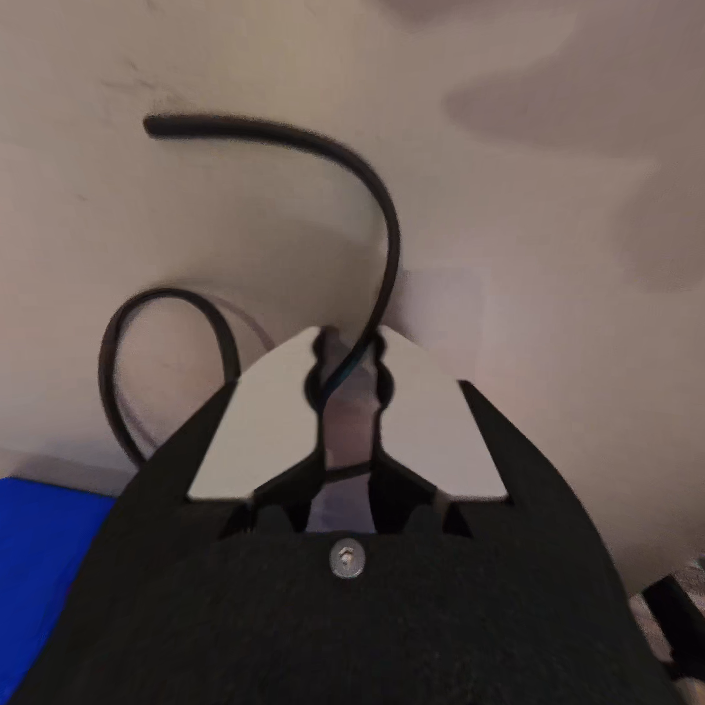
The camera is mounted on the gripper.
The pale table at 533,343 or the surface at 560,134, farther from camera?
The pale table at 533,343
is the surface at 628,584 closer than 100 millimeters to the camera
No
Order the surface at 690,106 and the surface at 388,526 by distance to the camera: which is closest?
The surface at 690,106
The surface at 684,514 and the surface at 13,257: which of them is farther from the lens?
The surface at 684,514
